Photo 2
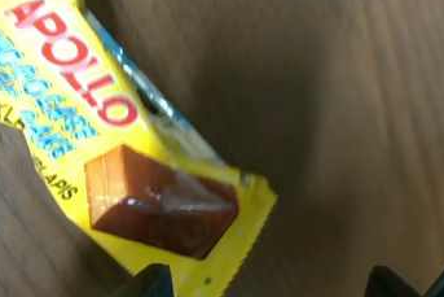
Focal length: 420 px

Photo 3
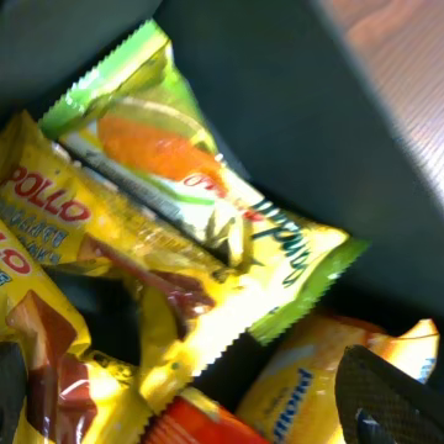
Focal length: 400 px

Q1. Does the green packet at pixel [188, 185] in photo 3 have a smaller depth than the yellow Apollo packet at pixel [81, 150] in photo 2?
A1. no

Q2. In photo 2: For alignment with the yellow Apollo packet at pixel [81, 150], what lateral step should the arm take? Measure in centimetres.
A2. left by 4.7

